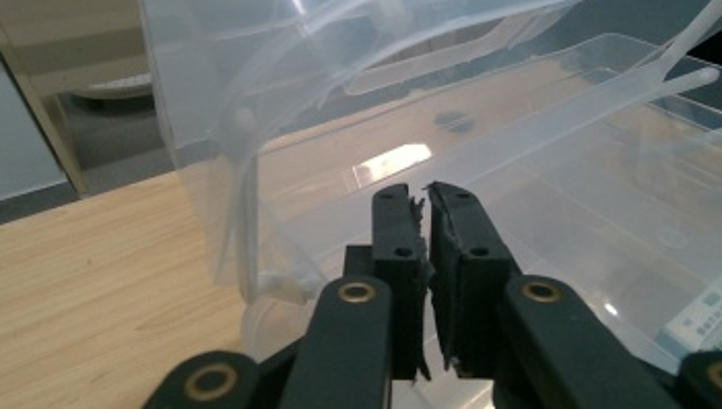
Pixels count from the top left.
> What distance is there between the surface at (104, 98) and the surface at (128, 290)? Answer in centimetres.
Approximately 164.8 centimetres
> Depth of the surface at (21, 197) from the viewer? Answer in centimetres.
Approximately 127.7 centimetres
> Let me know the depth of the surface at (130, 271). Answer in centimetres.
Approximately 36.9 centimetres
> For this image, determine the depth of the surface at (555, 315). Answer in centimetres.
Approximately 6.6 centimetres
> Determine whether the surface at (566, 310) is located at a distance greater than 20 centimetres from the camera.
No
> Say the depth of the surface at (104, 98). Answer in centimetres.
Approximately 171.6 centimetres
